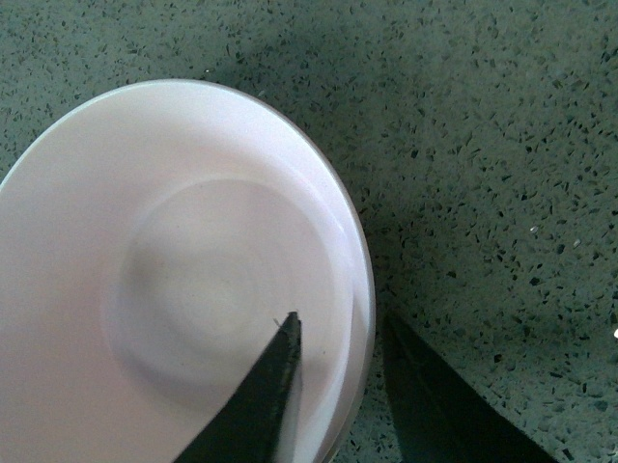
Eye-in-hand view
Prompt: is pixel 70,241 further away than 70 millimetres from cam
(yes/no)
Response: Yes.

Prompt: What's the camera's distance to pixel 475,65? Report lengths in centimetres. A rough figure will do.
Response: 13

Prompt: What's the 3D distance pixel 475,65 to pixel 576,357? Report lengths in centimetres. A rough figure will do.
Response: 9

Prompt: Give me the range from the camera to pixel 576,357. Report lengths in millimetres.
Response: 106

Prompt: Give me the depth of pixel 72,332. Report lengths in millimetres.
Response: 136

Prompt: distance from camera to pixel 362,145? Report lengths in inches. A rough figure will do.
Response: 5

